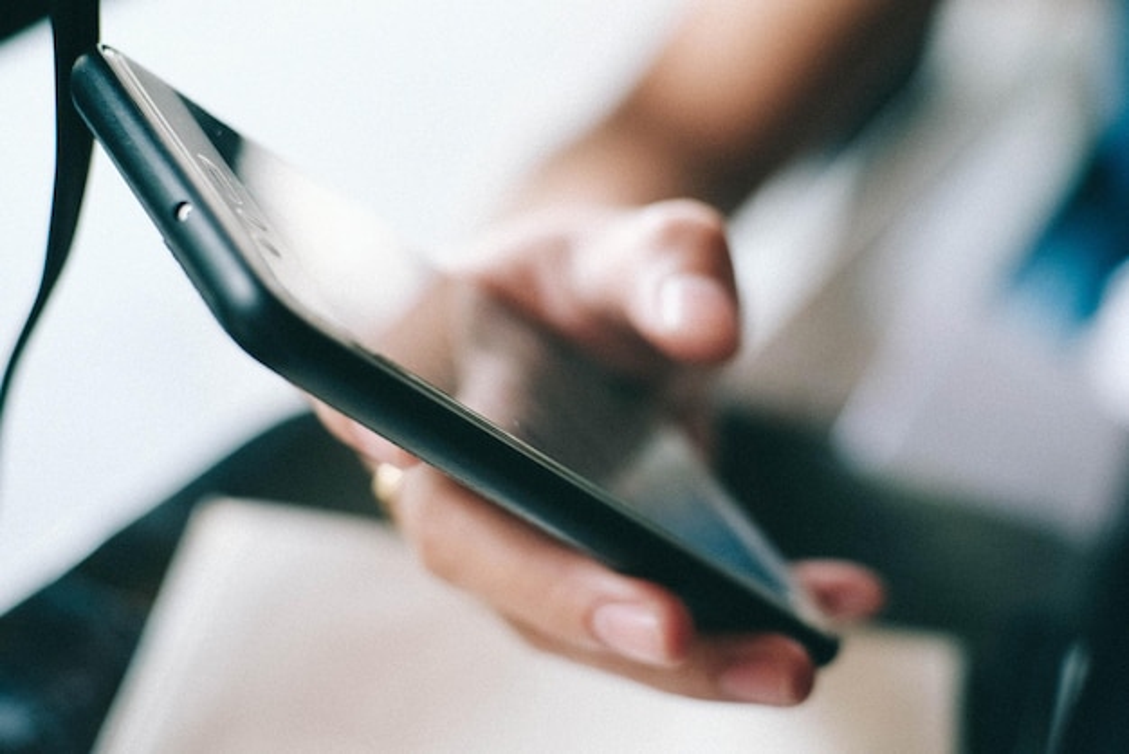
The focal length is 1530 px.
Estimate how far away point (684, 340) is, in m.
0.307
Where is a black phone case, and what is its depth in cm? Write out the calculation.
Location: (392, 383)
Endpoints: (73, 85), (830, 659)
Apparent span = √((830 − 73)² + (659 − 85)²) = 950 px
Actual span ≈ 13.7 cm
Depth = focal length × actual span / apparent span = 1530 × 13.7 / 950 = 22.1 cm
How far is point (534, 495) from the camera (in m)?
0.236
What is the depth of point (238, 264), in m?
0.199
